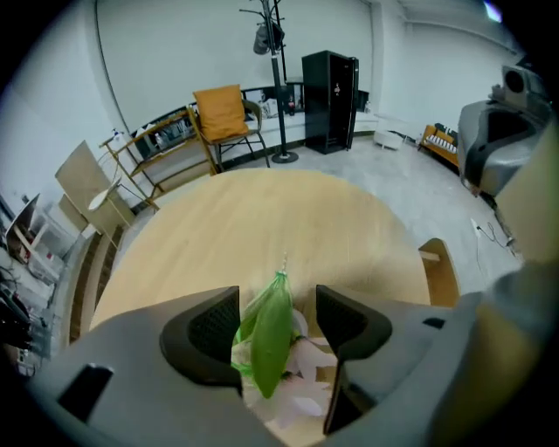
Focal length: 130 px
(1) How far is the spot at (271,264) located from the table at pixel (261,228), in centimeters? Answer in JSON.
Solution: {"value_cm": 5.6}
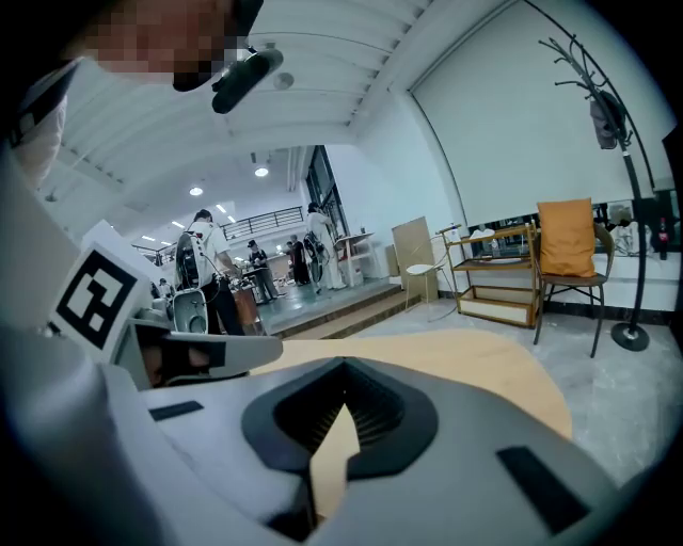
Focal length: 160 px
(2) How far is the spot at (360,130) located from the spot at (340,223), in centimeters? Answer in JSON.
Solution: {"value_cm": 258.6}
